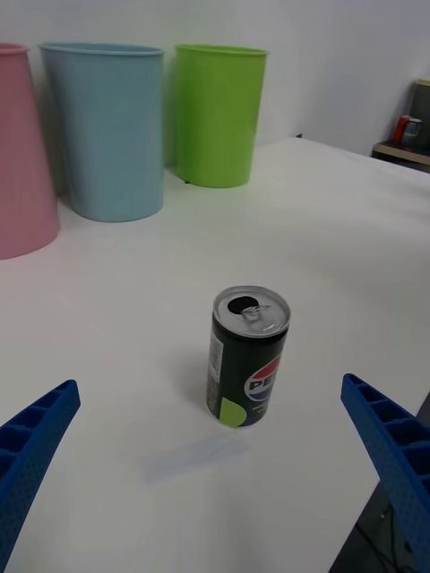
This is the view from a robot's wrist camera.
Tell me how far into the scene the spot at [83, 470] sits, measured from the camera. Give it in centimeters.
24.5 cm.
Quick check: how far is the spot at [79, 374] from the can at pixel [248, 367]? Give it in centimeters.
16.4 cm.
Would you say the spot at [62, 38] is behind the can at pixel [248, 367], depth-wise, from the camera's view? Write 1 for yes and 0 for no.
1
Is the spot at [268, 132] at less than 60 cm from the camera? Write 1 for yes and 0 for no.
0
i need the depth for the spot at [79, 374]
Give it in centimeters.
31.1 cm.
